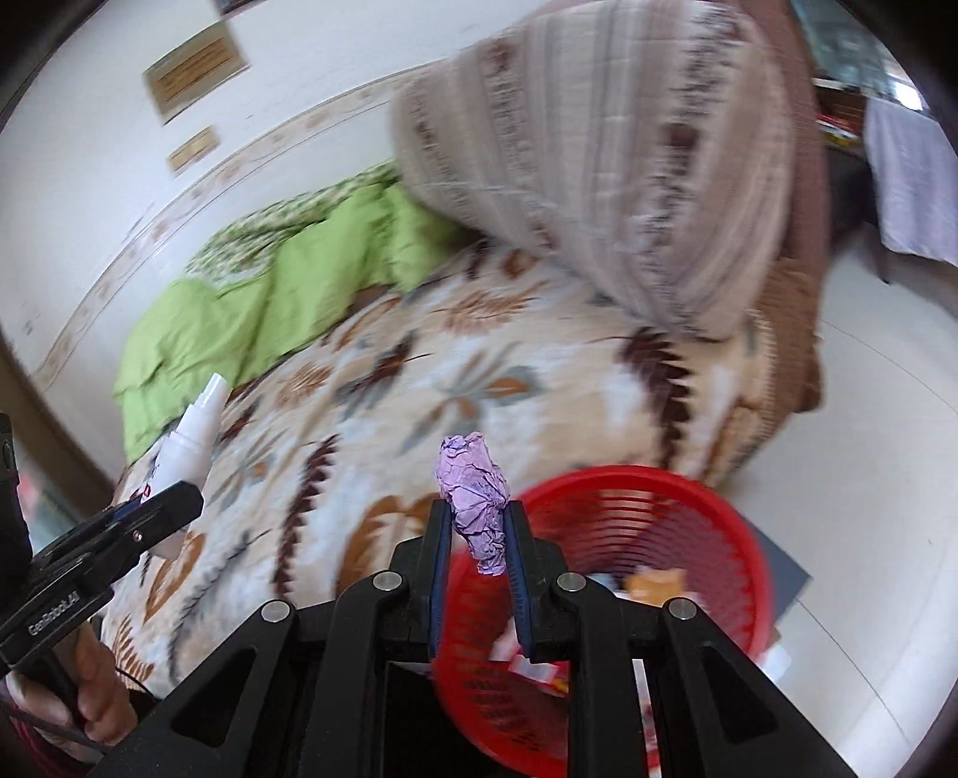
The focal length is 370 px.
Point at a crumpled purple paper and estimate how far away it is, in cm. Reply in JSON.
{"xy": [476, 497], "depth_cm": 11.5}
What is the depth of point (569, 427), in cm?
30.4
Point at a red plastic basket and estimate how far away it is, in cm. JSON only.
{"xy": [677, 527], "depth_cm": 22.7}
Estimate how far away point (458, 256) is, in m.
0.75
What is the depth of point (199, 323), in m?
0.67
